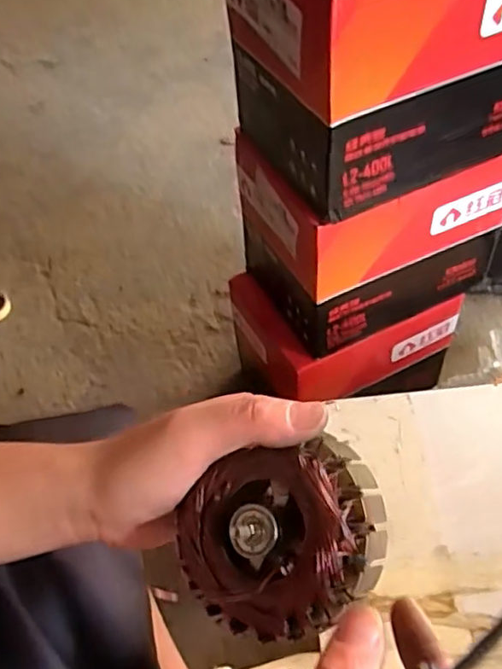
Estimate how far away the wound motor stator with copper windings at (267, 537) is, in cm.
26.6
